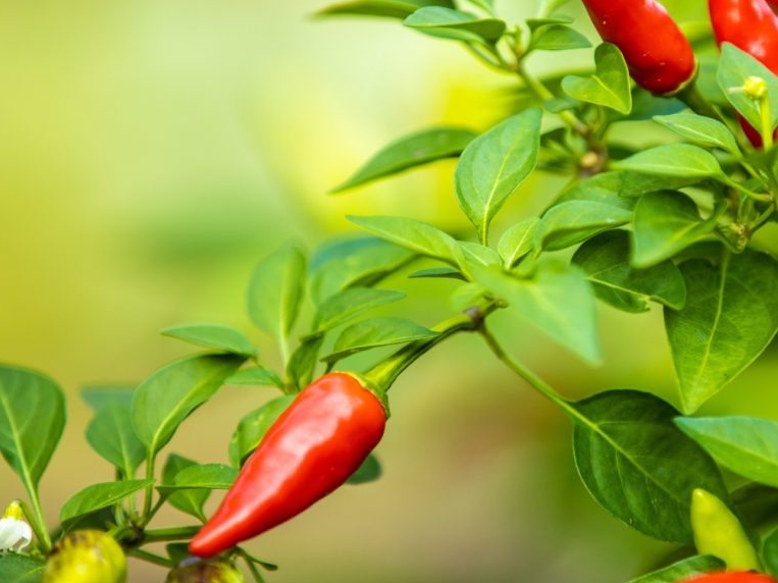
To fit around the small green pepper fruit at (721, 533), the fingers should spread one centimetre.
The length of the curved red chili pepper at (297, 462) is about four centimetres.
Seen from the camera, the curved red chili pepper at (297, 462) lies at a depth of thirty centimetres.
